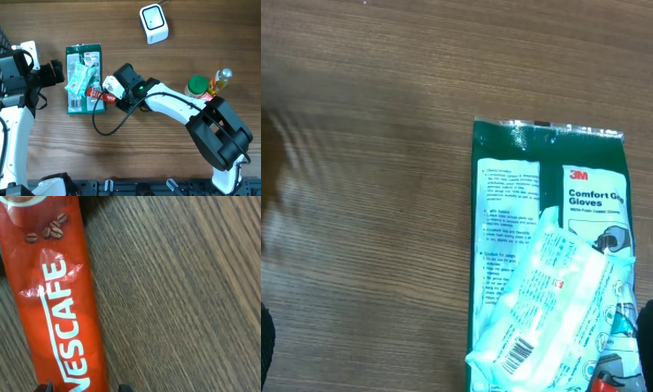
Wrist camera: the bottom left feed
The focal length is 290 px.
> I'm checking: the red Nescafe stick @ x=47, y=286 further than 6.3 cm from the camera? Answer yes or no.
Yes.
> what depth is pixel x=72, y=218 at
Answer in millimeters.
Approx. 85 mm.
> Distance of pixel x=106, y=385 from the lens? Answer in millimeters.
Approx. 96 mm.
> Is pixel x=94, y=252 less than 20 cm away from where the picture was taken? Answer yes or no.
Yes.
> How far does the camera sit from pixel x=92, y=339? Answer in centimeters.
Approx. 9.1 cm.
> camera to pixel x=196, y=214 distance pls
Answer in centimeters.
Approx. 11.6 cm.
